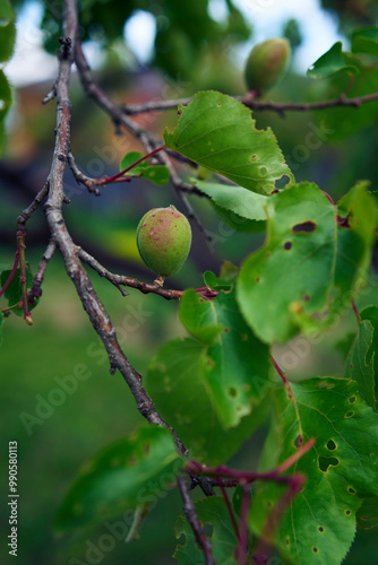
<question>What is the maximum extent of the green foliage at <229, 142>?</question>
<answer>0.060 metres</answer>
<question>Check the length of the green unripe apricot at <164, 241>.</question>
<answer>0.037 metres</answer>
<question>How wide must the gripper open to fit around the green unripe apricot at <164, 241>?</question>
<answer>0.026 metres</answer>
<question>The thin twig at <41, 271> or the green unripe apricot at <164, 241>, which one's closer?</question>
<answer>the thin twig</answer>
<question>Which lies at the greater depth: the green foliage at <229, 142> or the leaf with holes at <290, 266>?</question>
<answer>the green foliage</answer>
